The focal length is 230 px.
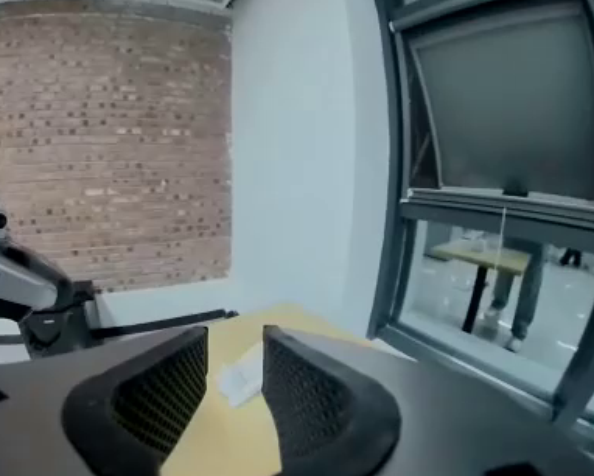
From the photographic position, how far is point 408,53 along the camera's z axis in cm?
92.0

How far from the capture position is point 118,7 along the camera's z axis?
898 mm

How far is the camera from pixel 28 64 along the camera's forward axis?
0.64 meters

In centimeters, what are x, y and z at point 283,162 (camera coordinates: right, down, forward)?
(-6.1, -40.4, 124.4)

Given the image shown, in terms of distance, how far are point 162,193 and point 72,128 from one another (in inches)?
30.97

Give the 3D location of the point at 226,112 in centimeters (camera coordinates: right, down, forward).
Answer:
(-51.3, -97.9, 162.7)

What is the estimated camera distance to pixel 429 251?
4.397 ft

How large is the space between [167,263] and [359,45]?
1783 mm

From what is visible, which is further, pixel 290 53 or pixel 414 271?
pixel 414 271

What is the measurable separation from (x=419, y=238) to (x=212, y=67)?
5.990 feet

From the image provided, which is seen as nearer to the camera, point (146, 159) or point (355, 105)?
point (355, 105)

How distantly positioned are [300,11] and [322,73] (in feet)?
1.40

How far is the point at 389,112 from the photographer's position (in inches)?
39.01

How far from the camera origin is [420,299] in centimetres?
141.3

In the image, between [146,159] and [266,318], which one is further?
[146,159]

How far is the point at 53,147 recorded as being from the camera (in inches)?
36.10

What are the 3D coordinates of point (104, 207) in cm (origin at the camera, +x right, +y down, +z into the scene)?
(-126.5, -18.2, 122.8)

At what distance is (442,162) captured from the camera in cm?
114.2

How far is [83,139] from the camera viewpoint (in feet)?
3.39

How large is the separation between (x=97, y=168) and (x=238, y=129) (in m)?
1.06

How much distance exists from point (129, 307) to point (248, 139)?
60.36 inches
